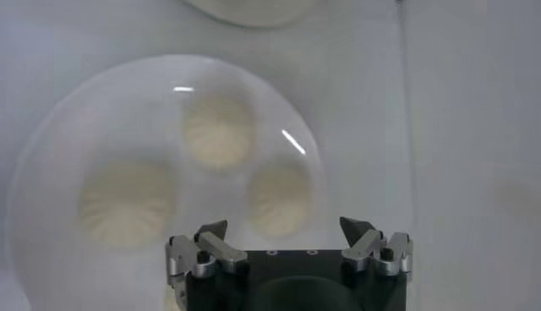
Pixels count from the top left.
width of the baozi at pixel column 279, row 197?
About 8.1 centimeters.
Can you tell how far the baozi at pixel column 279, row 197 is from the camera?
About 34.2 centimeters.
